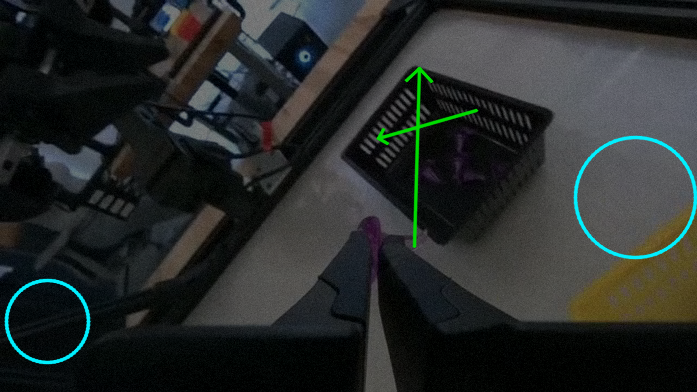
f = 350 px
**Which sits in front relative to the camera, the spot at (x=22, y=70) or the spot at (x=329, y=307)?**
spot at (x=329, y=307)

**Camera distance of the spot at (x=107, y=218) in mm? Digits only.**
1866

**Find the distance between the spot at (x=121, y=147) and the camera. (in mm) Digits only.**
1383

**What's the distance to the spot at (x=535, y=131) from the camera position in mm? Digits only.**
223

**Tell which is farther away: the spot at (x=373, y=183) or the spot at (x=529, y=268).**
spot at (x=373, y=183)

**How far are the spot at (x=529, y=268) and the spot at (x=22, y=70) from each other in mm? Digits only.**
344

